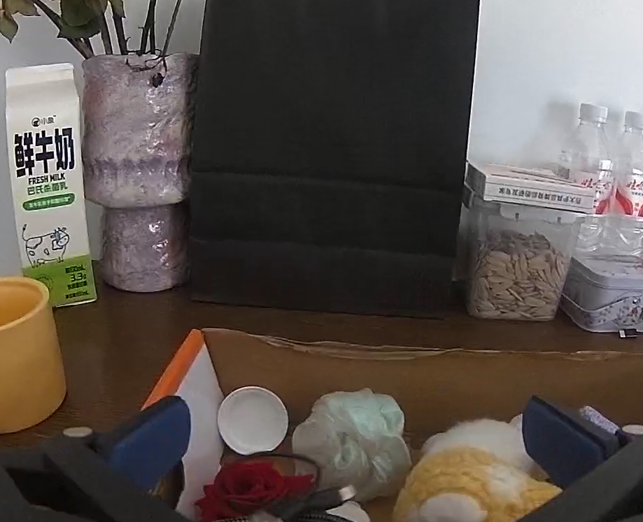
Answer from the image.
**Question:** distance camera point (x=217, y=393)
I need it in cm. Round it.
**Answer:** 30

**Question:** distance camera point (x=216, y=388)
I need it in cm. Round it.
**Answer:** 31

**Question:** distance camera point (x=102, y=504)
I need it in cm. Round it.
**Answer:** 7

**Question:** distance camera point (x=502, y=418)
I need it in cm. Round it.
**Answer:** 30

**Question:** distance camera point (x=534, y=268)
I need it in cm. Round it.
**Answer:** 48

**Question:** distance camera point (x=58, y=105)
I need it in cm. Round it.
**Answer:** 42

